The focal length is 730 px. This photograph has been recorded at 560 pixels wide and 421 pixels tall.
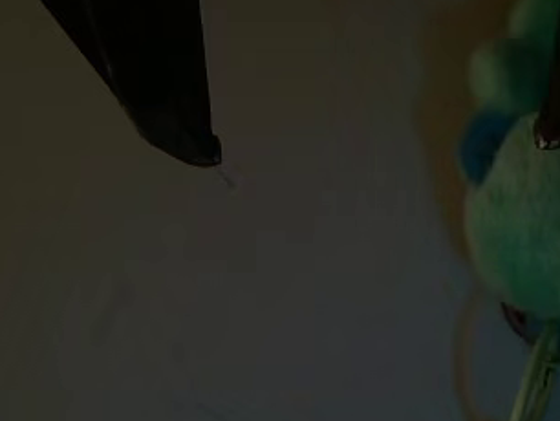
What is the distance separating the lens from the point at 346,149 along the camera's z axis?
216 mm

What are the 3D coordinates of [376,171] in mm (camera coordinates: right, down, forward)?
(29, -12, 216)

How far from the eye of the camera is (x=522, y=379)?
212mm

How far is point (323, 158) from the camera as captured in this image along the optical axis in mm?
214

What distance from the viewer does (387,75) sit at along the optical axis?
0.221 metres

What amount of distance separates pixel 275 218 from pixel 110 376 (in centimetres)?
6.3

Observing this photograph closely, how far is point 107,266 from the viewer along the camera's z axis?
199 millimetres

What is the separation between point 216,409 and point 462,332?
0.248 feet

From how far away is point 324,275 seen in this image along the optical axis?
0.209 m

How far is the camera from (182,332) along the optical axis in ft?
0.656

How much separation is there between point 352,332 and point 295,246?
0.098 ft

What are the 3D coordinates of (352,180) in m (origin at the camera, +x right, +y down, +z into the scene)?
(0.021, -0.009, 0.215)

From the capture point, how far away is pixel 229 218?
207mm

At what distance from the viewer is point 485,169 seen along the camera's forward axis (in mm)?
189

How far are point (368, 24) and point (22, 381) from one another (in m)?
0.142

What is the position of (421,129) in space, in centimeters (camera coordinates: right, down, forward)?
(4.3, -2.5, 22.0)

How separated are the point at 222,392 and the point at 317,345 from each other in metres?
0.030
